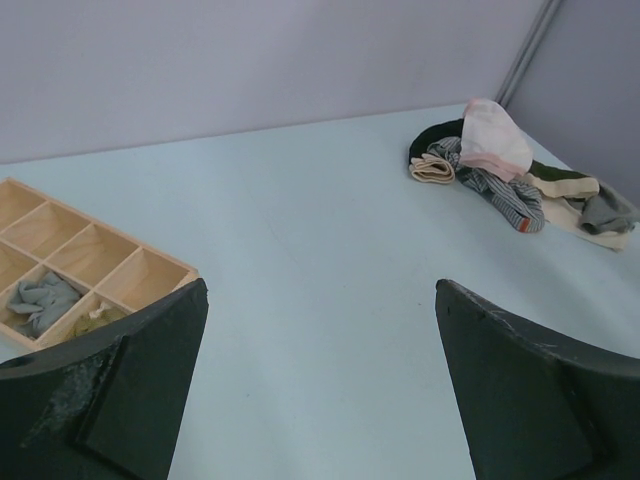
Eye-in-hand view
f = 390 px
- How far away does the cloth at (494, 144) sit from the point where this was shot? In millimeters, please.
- ~674 millimeters
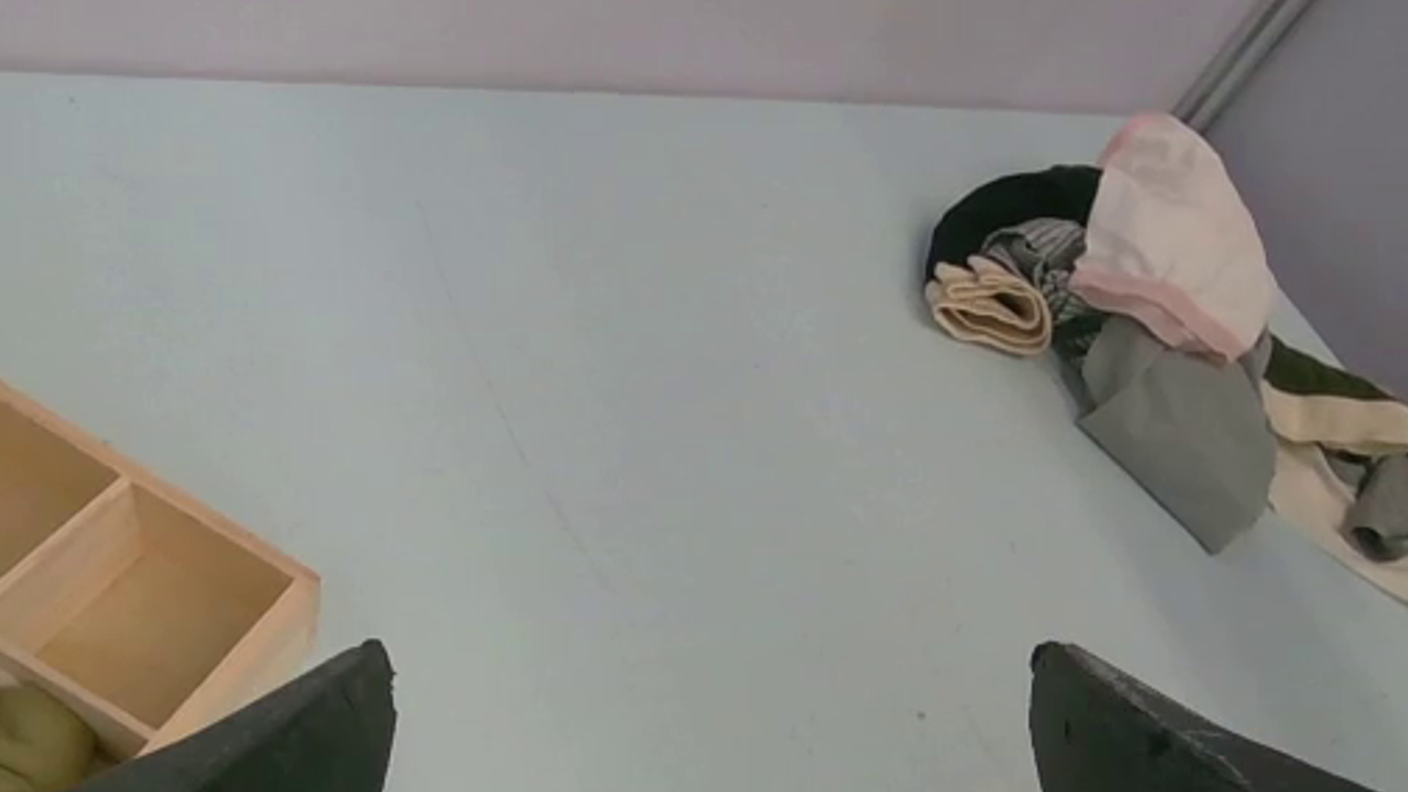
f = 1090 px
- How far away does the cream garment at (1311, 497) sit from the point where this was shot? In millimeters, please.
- ~716 millimeters
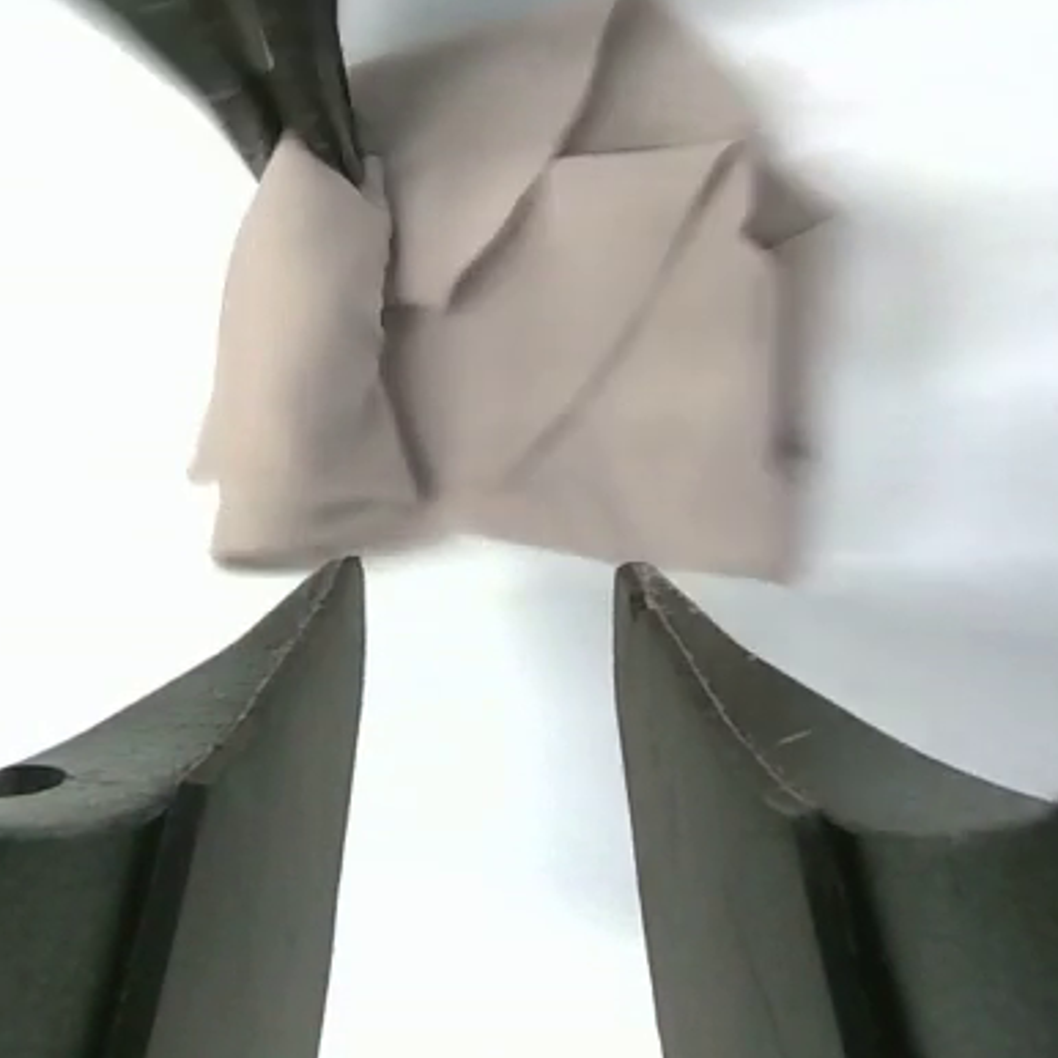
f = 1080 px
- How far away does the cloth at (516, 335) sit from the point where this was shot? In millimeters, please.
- ~212 millimeters
